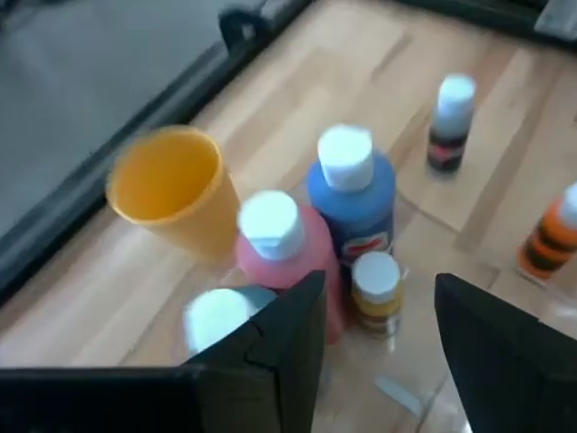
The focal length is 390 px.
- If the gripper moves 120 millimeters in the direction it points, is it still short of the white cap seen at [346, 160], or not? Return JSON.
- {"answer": false}
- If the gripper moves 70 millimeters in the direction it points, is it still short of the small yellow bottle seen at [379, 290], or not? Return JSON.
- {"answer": true}
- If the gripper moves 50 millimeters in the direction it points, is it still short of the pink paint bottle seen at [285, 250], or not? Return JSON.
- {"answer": true}
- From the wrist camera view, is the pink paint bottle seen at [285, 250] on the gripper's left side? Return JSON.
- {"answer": true}
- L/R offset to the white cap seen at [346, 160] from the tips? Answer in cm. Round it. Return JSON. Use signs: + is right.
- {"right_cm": -1}
